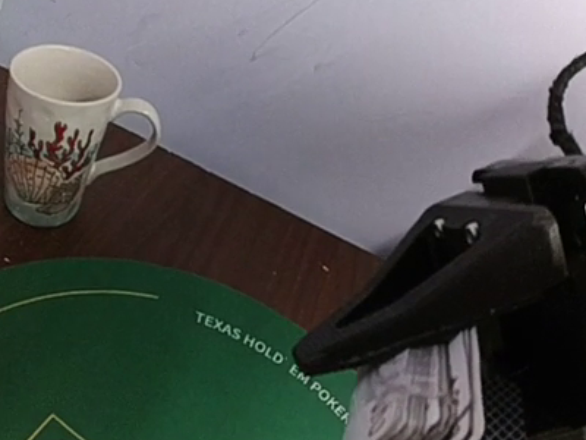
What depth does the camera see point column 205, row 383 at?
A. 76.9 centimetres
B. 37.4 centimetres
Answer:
B. 37.4 centimetres
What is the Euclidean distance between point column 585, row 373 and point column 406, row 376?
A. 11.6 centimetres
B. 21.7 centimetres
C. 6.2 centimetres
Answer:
C. 6.2 centimetres
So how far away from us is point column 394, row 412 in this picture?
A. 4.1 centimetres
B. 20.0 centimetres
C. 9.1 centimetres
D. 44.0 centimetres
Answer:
C. 9.1 centimetres
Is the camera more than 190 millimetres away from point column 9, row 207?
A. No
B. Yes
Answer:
B. Yes
